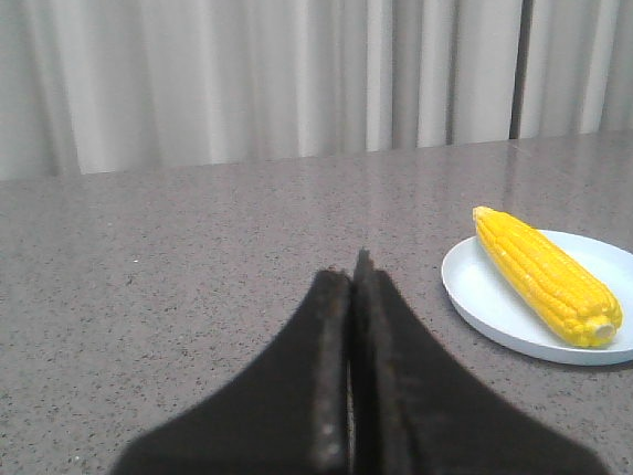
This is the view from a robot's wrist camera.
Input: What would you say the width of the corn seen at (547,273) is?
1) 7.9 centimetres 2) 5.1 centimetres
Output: 2) 5.1 centimetres
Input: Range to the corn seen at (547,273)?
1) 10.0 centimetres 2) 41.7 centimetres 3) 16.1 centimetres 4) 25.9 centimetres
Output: 2) 41.7 centimetres
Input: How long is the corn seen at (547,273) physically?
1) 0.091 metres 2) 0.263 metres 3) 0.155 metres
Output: 3) 0.155 metres
